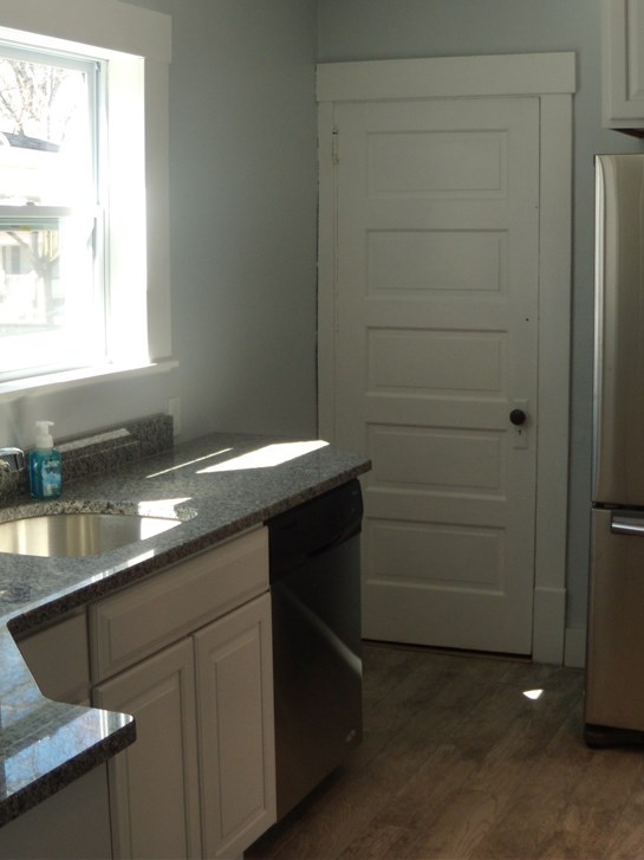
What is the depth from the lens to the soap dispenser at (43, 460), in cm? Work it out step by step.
Edges: (43, 420), (47, 500)
True span parallel to the image plane ≈ 19.8 cm
Apparent span = √((47 - 43)² + (500 - 420)²) = 80 px
Focal length ≈ 1260 px
Depth = focal length · true span / apparent span = 1260 · 19.8 / 80 = 311.9 cm
